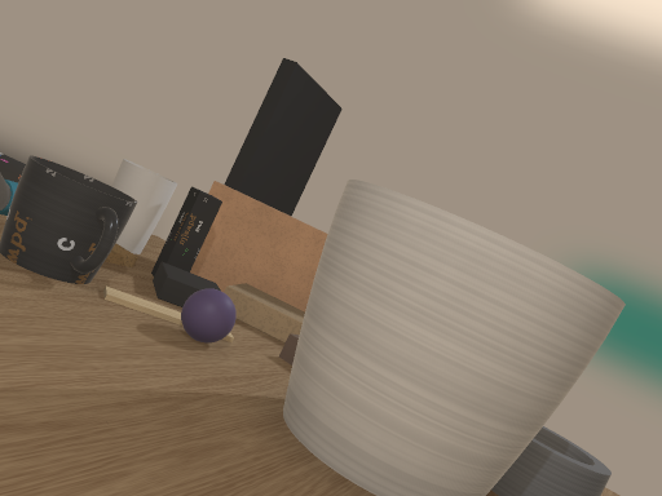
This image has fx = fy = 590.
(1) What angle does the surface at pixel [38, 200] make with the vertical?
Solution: approximately 4°
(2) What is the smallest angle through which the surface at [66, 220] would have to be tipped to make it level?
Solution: approximately 86°
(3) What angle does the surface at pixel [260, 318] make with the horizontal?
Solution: approximately 90°
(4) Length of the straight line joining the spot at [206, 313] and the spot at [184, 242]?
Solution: approximately 0.177 m
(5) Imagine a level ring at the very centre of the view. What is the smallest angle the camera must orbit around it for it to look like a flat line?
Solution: approximately 2°
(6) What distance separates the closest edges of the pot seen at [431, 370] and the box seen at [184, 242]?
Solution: approximately 0.208 m
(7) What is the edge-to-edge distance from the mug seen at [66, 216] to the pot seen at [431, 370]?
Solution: approximately 0.153 m
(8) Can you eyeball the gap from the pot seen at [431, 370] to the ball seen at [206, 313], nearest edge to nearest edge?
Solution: approximately 0.067 m
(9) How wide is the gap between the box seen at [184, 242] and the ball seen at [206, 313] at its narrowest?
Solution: approximately 0.135 m
